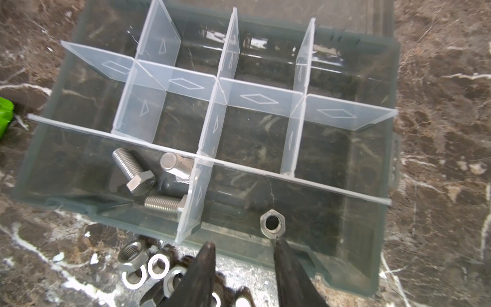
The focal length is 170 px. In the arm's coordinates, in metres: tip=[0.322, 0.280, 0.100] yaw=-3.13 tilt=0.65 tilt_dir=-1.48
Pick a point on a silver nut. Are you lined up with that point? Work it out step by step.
Silver nut: at (273, 225)
Where the gripper would land if lowered vertically: (249, 220)
Error right in the image ~ 0.025 m
Error up in the image ~ -0.004 m
Image right, in the arm's axes = (cos(yaw), sin(yaw)) = (cos(-3.13), sin(-3.13)) = (-1.000, -0.012)
Image up, in the arm's axes = (-sin(yaw), cos(yaw)) = (0.012, -1.000)
Move = error right * image right + error up * image up = 0.025 * (-1.000, -0.012) + (-0.004) * (0.012, -1.000) = (-0.025, 0.004) m
Target = tip + move = (0.322, 0.280) + (-0.025, 0.004) = (0.297, 0.284) m
Distance to move = sqrt((-0.025)**2 + 0.004**2) = 0.025 m
Lined up (within 0.02 m)? 0.025 >= 0.02, so no
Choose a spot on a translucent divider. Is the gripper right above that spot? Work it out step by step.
Translucent divider: at (113, 64)
Where the gripper would land if lowered vertically: (249, 220)
Error right in the image ~ -0.127 m
Error up in the image ~ 0.141 m
Image right, in the arm's axes = (cos(yaw), sin(yaw)) = (cos(-3.13), sin(-3.13)) = (-1.000, -0.012)
Image up, in the arm's axes = (-sin(yaw), cos(yaw)) = (0.012, -1.000)
Move = error right * image right + error up * image up = -0.127 * (-1.000, -0.012) + 0.141 * (0.012, -1.000) = (0.129, -0.139) m
Target = tip + move = (0.322, 0.280) + (0.129, -0.139) = (0.451, 0.141) m
Distance to move = sqrt(0.129**2 + (-0.139)**2) = 0.190 m
Lined up (within 0.02 m)? 0.190 >= 0.02, so no
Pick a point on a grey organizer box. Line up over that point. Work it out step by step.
Grey organizer box: at (151, 77)
Where the gripper would land if lowered vertically: (249, 220)
Error right in the image ~ -0.091 m
Error up in the image ~ 0.130 m
Image right, in the arm's axes = (cos(yaw), sin(yaw)) = (cos(-3.13), sin(-3.13)) = (-1.000, -0.012)
Image up, in the arm's axes = (-sin(yaw), cos(yaw)) = (0.012, -1.000)
Move = error right * image right + error up * image up = -0.091 * (-1.000, -0.012) + 0.130 * (0.012, -1.000) = (0.093, -0.129) m
Target = tip + move = (0.322, 0.280) + (0.093, -0.129) = (0.415, 0.151) m
Distance to move = sqrt(0.093**2 + (-0.129)**2) = 0.159 m
Lined up before moving (within 0.02 m)? 0.159 >= 0.02, so no
